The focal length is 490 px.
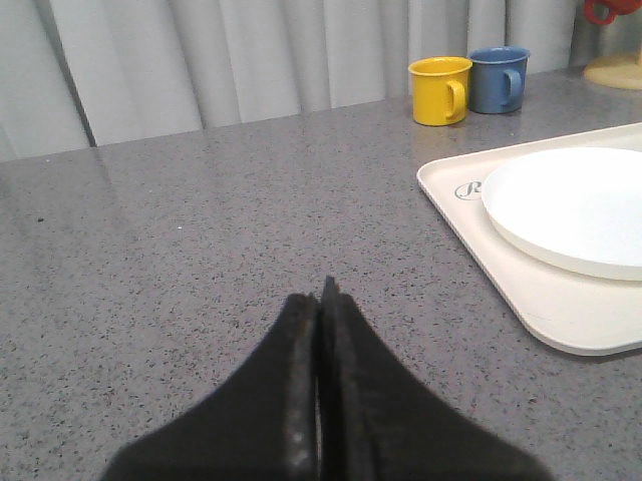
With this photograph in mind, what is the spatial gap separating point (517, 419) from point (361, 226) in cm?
21.5

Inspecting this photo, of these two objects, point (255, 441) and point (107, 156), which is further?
point (107, 156)

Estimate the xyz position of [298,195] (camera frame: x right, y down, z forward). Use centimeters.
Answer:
(-2.4, -2.3, 50.6)

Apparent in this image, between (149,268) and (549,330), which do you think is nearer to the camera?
(549,330)

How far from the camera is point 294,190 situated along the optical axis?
518 millimetres

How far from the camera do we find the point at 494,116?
24.88 inches

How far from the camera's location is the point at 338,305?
0.11 metres

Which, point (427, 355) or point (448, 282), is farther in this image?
point (448, 282)

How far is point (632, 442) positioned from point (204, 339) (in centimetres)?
25.4

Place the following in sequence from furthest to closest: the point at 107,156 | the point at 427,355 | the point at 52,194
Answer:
the point at 107,156 → the point at 52,194 → the point at 427,355

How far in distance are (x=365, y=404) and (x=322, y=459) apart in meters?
0.03

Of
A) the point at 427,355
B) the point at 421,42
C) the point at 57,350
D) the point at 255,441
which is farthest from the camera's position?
the point at 421,42

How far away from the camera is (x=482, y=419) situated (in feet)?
0.86

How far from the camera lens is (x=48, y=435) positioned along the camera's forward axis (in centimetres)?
28.7

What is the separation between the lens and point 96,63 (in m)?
0.65

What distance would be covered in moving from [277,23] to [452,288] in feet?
1.54

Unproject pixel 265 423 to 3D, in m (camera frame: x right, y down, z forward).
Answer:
(-0.008, 0.027, 0.066)

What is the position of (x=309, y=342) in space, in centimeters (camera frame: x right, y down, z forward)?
(-0.2, 2.4, 9.5)

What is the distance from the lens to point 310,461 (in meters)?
0.06

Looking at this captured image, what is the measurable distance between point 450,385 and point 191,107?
553 millimetres

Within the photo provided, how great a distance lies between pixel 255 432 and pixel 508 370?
25.9cm

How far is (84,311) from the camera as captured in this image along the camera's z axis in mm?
382

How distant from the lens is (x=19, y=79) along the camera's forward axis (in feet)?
2.12
